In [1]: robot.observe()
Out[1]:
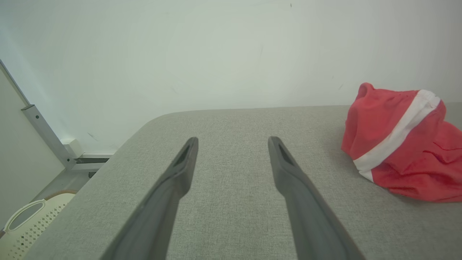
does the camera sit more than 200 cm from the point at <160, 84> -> nope
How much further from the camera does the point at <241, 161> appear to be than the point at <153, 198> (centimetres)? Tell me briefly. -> Around 23.0 cm deeper.
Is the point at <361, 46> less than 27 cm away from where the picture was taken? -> nope
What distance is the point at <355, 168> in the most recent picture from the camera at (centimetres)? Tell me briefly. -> Approximately 25.9 cm.
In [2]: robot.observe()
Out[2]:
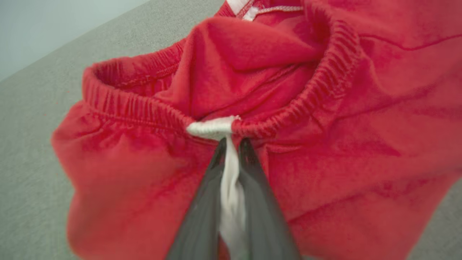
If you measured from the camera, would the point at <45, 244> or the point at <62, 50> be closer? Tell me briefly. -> The point at <45, 244> is nearer.
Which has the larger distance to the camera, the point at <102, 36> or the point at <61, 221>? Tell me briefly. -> The farther one is the point at <102, 36>.
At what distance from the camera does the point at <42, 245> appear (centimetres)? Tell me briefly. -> Roughly 9.8 cm.
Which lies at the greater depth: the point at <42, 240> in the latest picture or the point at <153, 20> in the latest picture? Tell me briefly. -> The point at <153, 20> in the latest picture is deeper.
